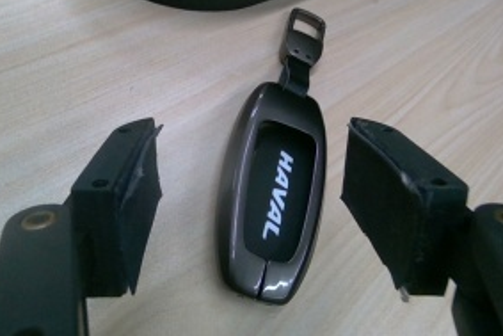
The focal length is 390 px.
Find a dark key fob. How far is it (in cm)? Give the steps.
Pixel: (274, 166)
Opposite edges: (227, 147), (324, 161)
Apparent size = sqrt((324 - 227)^2 + (161 - 147)^2) = 98 px
Physical size: about 4.0 cm
Distance from the camera = focal length * physical size / apparent size = 390 * 4.0 / 98 = 15.9 cm
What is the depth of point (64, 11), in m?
0.174
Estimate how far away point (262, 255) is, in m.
0.134
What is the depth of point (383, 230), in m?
0.085
